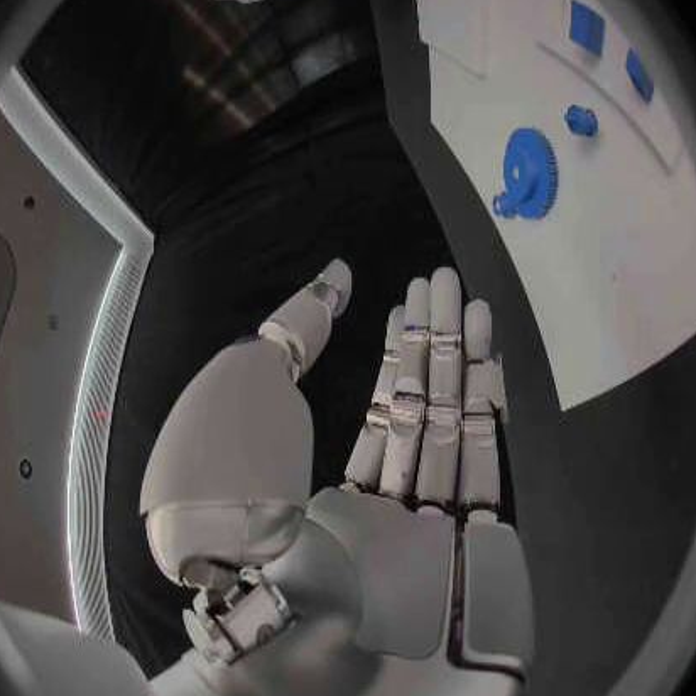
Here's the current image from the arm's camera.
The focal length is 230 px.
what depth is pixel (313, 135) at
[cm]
105.7 centimetres
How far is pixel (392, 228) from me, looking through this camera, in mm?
778 millimetres
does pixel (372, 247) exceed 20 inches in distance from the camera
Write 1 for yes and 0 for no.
1
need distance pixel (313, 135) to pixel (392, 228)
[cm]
73.6 centimetres
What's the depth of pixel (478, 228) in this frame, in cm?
25.4 centimetres
